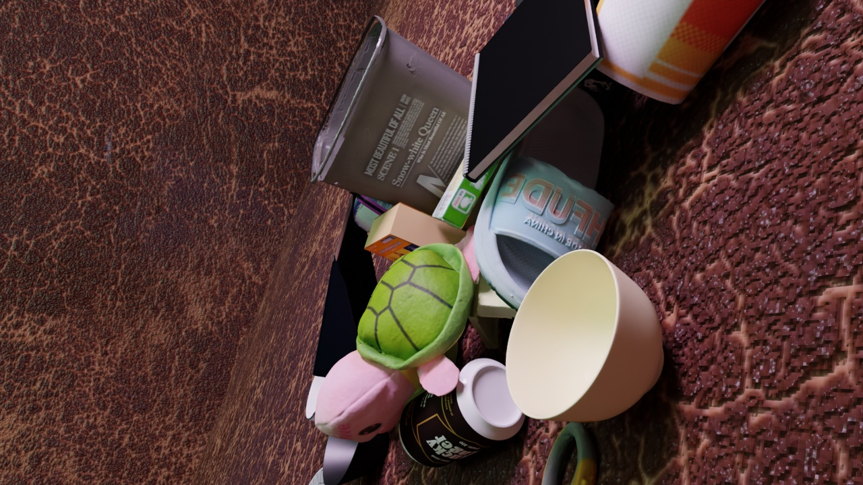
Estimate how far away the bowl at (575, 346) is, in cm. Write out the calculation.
Edges: (583, 250), (583, 422)
True span ~ 11.8 cm
Apparent span = 422 - 250 = 172 px
Focal length ~ 620 px
Depth = focal length * true span / apparent span = 620 * 11.8 / 172 = 42.5 cm
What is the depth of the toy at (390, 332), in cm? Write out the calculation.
Edges: (470, 229), (353, 441)
True span ~ 23.0 cm
Apparent span = sqrt((470 - 353)**2 + (441 - 229)**2) = 242 px
Depth = focal length * true span / apparent span = 620 * 23.0 / 242 = 58.9 cm
